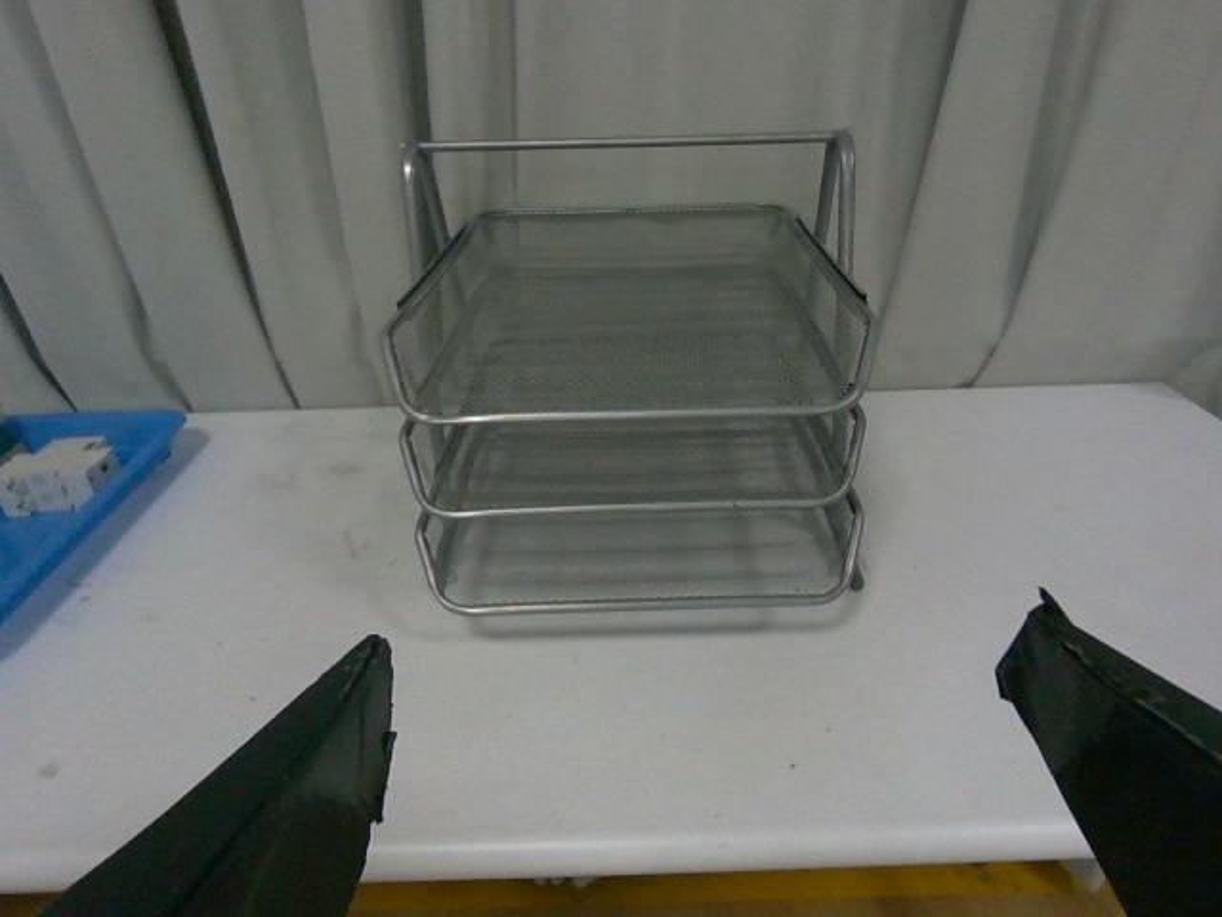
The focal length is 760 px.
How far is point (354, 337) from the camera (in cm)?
70.5
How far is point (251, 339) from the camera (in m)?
0.70
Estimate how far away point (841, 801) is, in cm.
36.9
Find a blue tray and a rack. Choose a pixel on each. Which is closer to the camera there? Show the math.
Blue tray: pixel (35, 543), depth ≈ 57.3 cm
Rack: pixel (690, 325), depth ≈ 69.9 cm
Compare the depths: 57.3 < 69.9
Closer: blue tray
